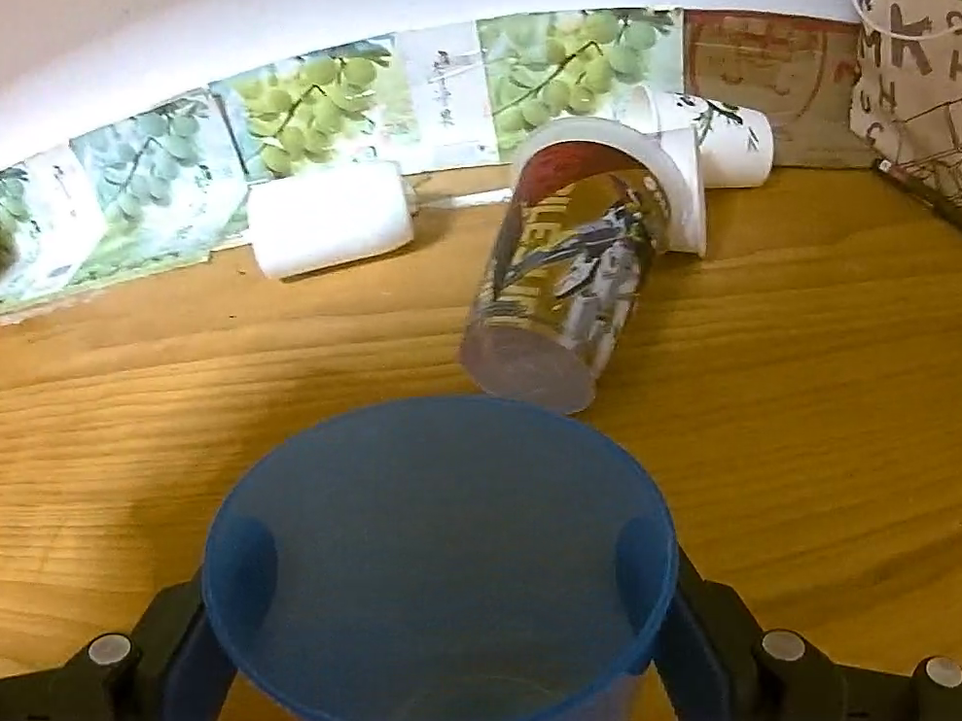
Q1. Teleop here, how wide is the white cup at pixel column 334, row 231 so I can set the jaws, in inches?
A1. 2.3

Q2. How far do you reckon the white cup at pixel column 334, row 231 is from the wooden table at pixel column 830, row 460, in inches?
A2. 10.8

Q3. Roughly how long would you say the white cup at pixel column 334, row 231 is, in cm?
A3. 9.6

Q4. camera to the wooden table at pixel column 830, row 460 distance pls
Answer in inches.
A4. 7.9

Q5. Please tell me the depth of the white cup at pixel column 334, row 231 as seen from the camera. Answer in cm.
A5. 33.0

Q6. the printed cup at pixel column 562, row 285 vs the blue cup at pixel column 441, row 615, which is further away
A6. printed cup

